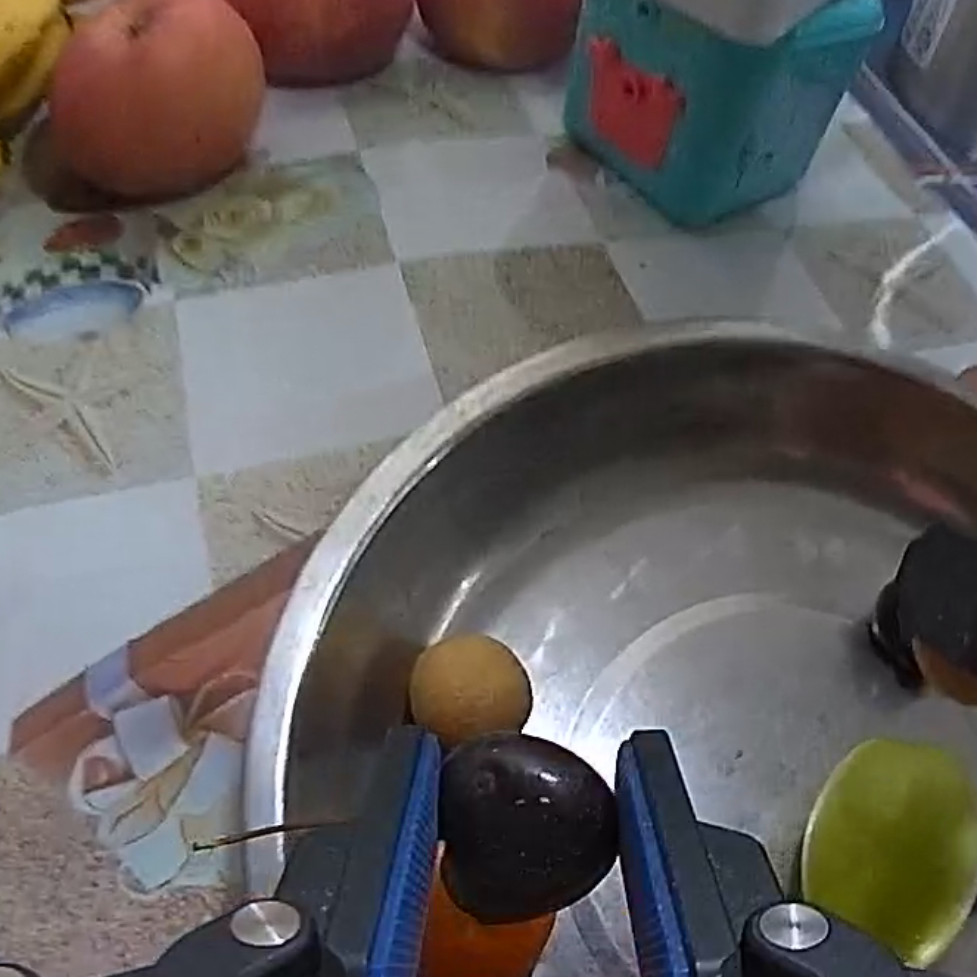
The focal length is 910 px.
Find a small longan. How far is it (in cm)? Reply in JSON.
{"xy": [469, 687], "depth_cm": 17.8}
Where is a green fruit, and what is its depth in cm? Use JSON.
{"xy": [896, 849], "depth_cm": 15.6}
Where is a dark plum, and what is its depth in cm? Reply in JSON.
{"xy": [528, 845], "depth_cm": 11.5}
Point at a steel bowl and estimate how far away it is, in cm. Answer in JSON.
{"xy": [650, 392], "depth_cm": 21.7}
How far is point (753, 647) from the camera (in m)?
0.21
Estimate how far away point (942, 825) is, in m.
0.16
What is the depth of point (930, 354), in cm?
27.3
